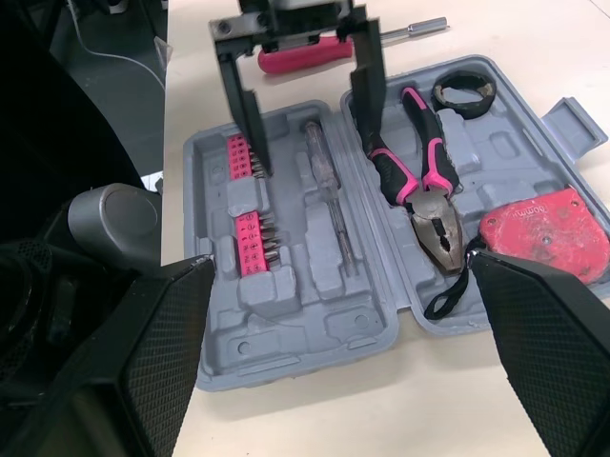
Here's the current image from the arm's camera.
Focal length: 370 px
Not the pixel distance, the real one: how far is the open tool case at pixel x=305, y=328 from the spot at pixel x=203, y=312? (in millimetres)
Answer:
I get 129 millimetres.
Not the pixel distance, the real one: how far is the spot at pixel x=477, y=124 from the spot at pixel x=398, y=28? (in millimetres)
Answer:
I get 148 millimetres.
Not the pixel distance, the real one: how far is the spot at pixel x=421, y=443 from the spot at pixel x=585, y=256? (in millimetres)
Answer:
I get 128 millimetres.
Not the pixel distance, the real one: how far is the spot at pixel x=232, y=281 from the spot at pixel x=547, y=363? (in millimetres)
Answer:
I get 190 millimetres.
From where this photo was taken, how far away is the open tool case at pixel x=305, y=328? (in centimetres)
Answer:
Maybe 21.3 centimetres.
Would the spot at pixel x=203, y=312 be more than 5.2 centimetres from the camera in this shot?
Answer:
Yes
